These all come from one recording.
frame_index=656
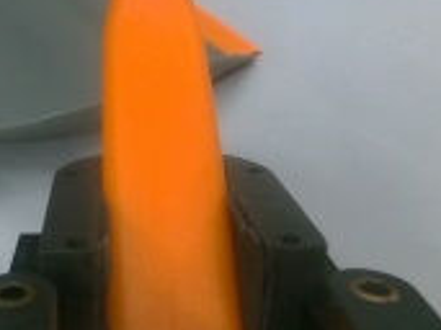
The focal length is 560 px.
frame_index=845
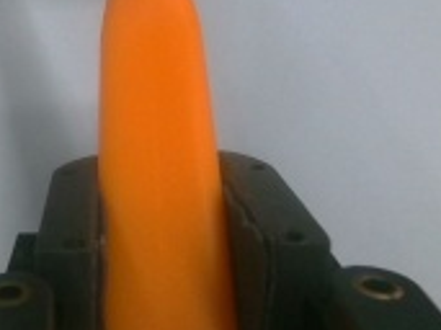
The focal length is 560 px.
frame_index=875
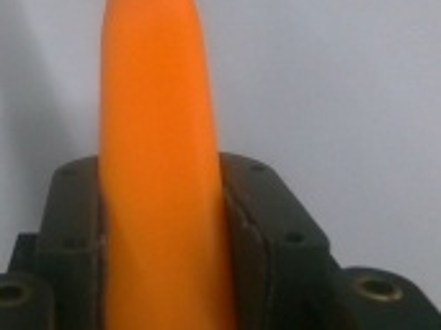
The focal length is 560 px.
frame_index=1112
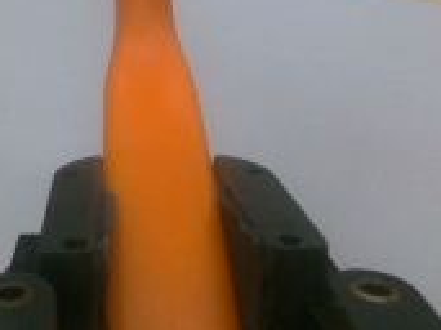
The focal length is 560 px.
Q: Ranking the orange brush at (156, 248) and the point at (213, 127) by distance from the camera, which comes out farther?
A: point at (213, 127)
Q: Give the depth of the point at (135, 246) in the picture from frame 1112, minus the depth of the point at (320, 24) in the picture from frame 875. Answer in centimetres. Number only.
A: -14.8
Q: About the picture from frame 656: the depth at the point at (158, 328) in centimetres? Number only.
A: 7.9
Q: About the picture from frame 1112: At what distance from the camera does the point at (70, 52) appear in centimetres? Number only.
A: 29.7
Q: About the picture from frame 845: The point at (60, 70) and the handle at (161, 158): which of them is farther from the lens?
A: point at (60, 70)
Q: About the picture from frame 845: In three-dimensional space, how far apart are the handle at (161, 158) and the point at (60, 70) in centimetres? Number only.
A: 10.3
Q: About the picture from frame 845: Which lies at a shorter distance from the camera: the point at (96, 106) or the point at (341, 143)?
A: point at (96, 106)
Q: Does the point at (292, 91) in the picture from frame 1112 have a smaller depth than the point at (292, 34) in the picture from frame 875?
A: no
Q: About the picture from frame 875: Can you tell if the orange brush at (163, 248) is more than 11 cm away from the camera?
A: no
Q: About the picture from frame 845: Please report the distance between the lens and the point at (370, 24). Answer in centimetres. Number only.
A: 24.6
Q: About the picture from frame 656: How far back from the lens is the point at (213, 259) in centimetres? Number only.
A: 8.4
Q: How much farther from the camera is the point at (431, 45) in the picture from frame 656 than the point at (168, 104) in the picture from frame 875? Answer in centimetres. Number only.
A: 14.8
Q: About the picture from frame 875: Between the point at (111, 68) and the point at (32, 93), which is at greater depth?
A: point at (32, 93)
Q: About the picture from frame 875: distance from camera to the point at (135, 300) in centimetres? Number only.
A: 8.1
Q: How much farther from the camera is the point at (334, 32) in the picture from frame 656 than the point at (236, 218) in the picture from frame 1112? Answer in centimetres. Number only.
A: 16.0
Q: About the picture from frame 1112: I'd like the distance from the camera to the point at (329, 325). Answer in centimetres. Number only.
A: 7.2
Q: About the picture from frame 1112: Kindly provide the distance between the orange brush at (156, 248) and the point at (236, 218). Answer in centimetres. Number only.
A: 1.3
